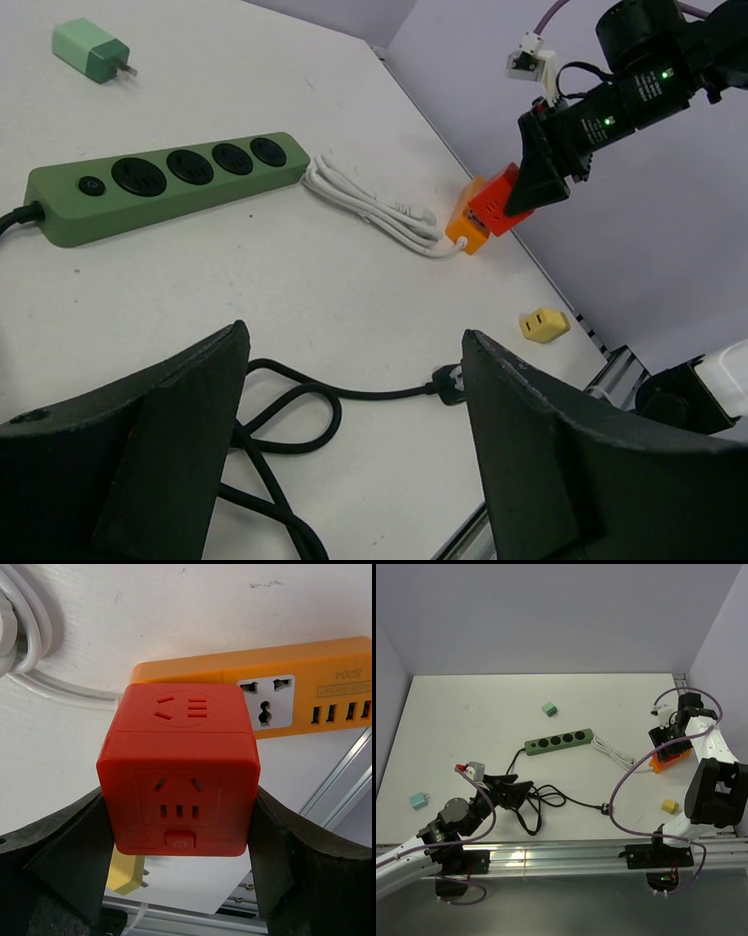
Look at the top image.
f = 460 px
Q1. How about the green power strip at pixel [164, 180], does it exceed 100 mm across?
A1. no

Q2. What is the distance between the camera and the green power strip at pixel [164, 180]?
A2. Somewhere near 340 mm.

